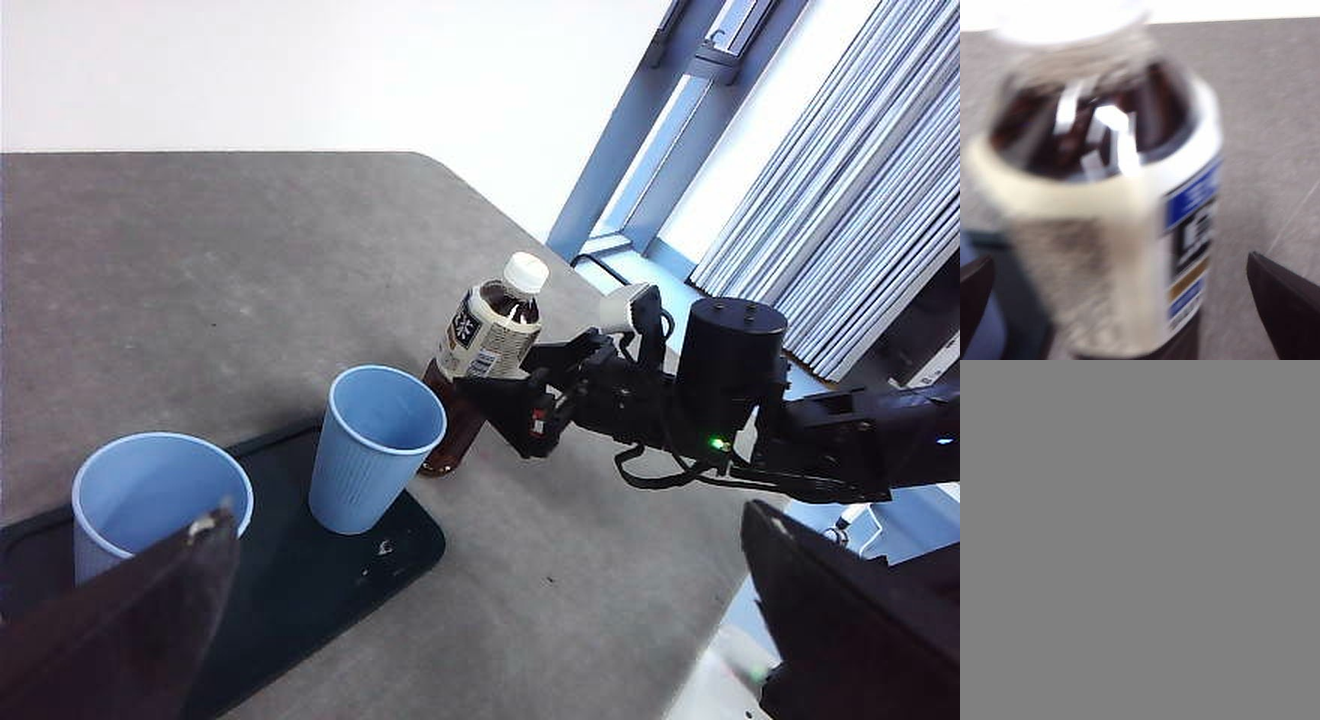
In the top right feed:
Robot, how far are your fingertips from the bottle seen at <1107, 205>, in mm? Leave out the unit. 64
